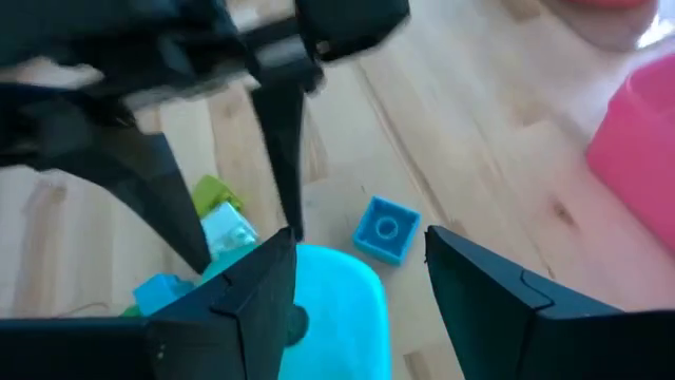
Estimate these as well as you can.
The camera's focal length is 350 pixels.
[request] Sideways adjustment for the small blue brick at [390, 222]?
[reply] 2.3 cm to the right
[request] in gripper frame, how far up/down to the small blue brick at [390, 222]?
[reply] 3.7 cm down
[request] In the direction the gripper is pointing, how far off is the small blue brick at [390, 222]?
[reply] 9.5 cm
